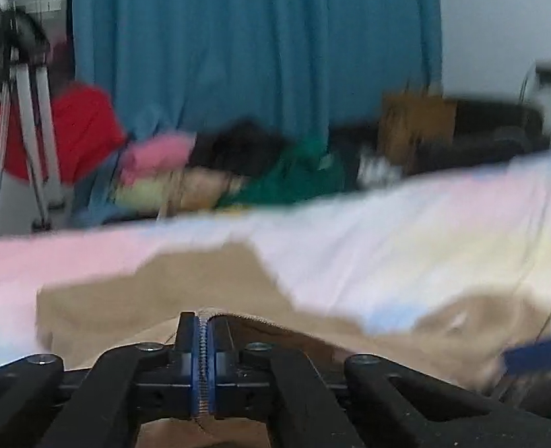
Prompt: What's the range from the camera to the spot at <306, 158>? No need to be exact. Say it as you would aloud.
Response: One hundred forty-nine centimetres

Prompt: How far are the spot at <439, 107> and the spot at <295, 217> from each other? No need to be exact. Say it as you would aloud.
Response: One hundred thirty-four centimetres

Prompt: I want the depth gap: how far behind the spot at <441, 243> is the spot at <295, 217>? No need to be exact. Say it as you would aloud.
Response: Ten centimetres

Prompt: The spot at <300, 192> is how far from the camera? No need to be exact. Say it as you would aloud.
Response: One hundred forty-one centimetres

